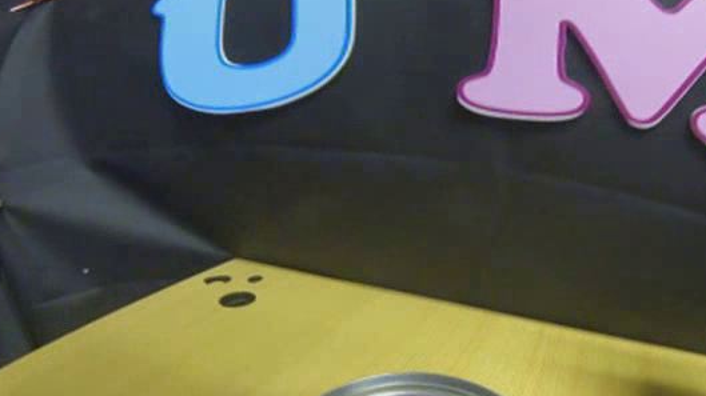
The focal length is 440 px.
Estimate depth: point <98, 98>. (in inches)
23.8 in
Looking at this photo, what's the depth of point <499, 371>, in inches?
16.9 in
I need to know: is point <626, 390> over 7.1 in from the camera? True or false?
true
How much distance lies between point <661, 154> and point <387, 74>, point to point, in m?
0.290 m
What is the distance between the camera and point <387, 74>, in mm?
439 mm
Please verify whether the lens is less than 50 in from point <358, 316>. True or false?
true
